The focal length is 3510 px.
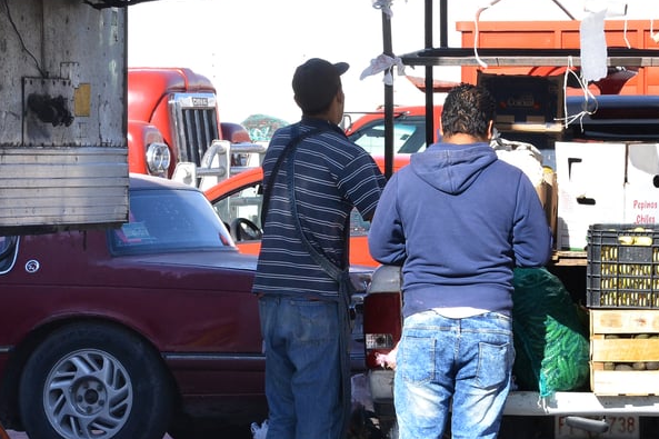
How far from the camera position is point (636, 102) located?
16.4 m

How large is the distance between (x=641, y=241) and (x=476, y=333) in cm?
76

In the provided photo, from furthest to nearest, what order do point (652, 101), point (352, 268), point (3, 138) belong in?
1. point (352, 268)
2. point (652, 101)
3. point (3, 138)

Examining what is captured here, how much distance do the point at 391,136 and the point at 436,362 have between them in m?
3.05

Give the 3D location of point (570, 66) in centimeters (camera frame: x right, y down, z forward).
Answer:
(104, -66, 1515)

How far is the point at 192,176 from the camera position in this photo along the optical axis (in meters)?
33.3

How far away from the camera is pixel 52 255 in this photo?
19084 millimetres

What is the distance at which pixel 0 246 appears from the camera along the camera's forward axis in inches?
762

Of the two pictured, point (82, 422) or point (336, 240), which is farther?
point (82, 422)

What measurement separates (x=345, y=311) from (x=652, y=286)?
1.74 metres

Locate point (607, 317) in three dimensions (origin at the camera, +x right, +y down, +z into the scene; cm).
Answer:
(109, 39, 1383)

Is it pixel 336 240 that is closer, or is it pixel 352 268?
pixel 336 240

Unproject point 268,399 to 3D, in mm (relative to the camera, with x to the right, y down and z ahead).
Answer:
(-265, 781, 15255)

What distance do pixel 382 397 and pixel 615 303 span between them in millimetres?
1238

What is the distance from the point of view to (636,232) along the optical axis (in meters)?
13.9

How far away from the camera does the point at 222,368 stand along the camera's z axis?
1870cm

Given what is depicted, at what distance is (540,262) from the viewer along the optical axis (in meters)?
13.9

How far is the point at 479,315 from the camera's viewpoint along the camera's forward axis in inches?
544

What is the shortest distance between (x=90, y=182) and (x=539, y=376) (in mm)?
1965

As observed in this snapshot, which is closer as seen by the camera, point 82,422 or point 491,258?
point 491,258

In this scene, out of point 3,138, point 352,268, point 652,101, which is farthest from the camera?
point 352,268

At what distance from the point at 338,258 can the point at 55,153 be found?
6.18ft

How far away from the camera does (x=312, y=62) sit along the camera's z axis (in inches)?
607
